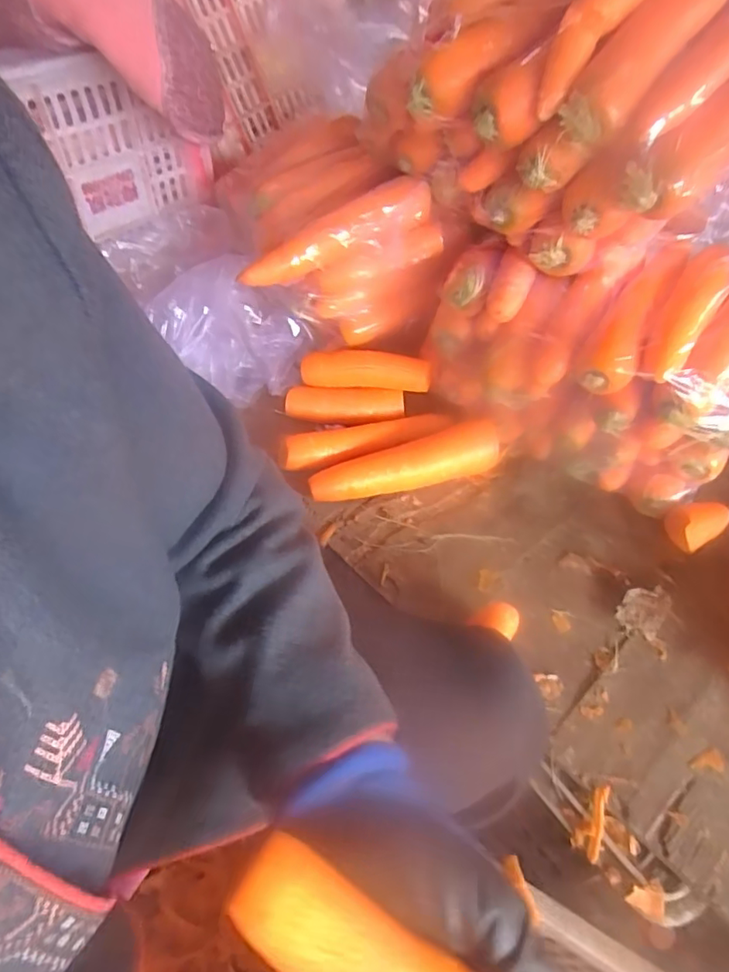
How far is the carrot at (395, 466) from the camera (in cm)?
62.5
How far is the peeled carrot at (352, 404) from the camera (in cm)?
68.6
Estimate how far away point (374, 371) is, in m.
0.66
